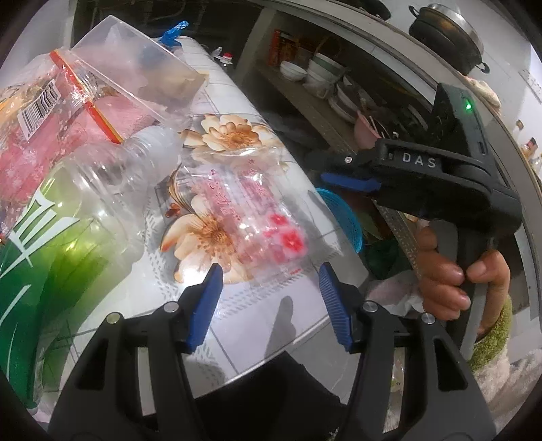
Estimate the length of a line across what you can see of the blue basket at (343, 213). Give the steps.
Real span ~ 21.7 cm
Edges: (328, 190), (363, 245)
Span in the image = sqrt((363 - 328)**2 + (245 - 190)**2) = 65 px
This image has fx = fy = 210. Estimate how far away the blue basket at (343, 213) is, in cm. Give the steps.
Distance from the camera = focal length * real span / span in the image = 210 * 21.7 / 65 = 70.1 cm
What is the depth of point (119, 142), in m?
0.120
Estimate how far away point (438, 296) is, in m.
0.107
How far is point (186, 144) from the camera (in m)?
0.192
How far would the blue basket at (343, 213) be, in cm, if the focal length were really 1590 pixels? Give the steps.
Distance from the camera = focal length * real span / span in the image = 1590 * 21.7 / 65 = 530.8 cm
